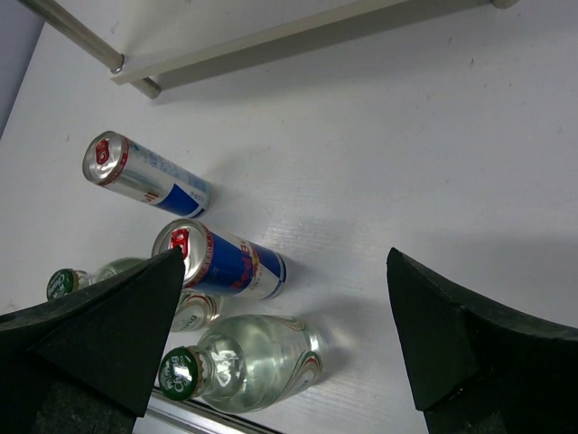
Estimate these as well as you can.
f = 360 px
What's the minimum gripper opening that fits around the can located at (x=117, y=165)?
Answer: Just about 49 millimeters.
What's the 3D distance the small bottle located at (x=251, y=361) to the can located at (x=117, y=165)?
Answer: Looks like 211 millimeters.
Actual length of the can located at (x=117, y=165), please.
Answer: About 136 millimeters.
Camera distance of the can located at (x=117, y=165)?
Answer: Around 315 millimeters.
